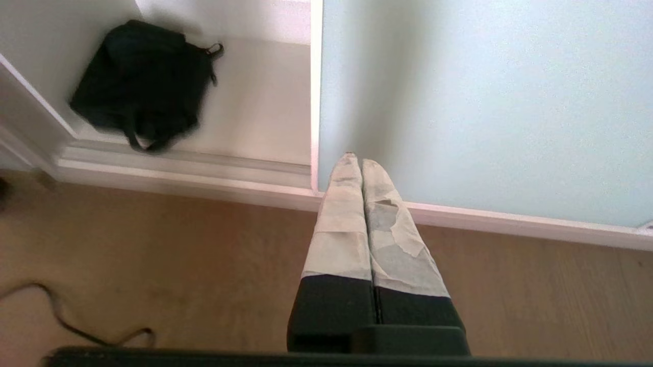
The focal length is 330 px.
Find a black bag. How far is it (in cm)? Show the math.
Pixel: (139, 93)
Edge pixels: (93, 57), (199, 107)
Size in the image = √((199 - 93)² + (107 - 57)²) = 117 px
Actual size ≈ 32.1 cm
Distance from the camera = focal length × actual size / size in the image = 330 × 32.1 / 117 = 90.5 cm
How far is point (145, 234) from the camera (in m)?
0.842
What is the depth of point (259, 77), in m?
1.036
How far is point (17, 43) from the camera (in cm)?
70.4
